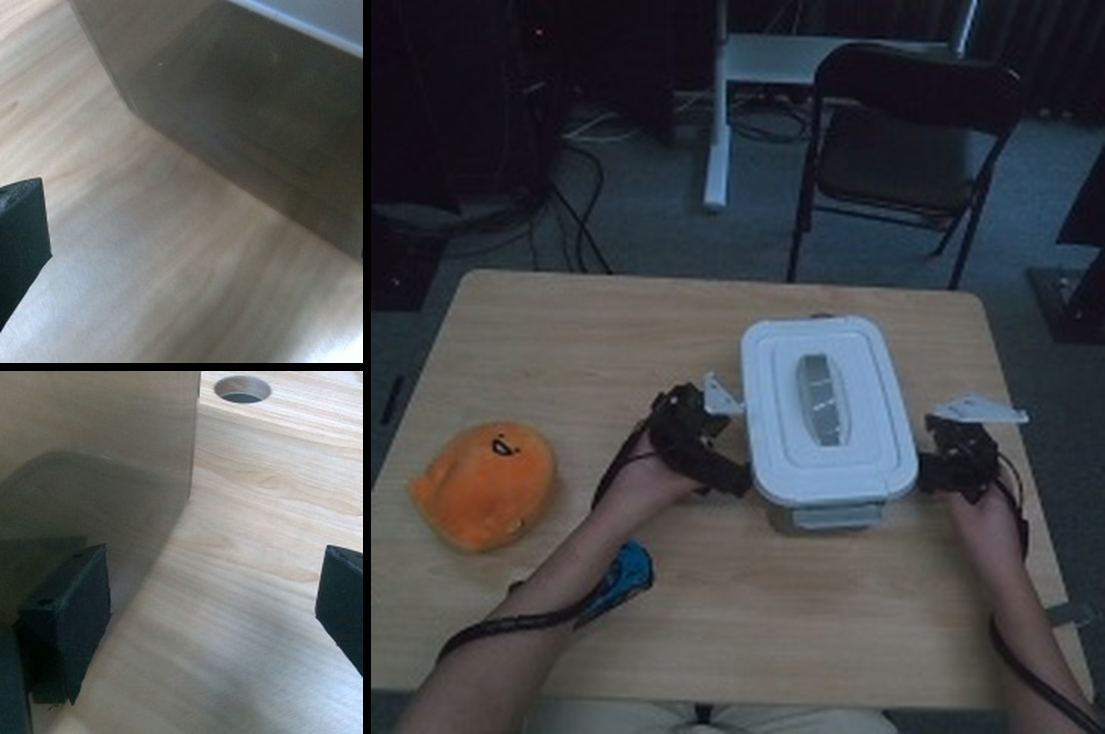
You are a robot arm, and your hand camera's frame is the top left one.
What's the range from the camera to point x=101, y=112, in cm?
That's 19.3 centimetres.

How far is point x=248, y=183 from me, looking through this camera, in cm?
That's 16.2 centimetres.

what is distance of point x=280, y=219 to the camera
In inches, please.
Approximately 6.3 inches.

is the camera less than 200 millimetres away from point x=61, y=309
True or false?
True

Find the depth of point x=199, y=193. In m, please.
Around 0.167 metres.

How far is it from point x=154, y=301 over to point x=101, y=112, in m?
I get 0.111 metres.

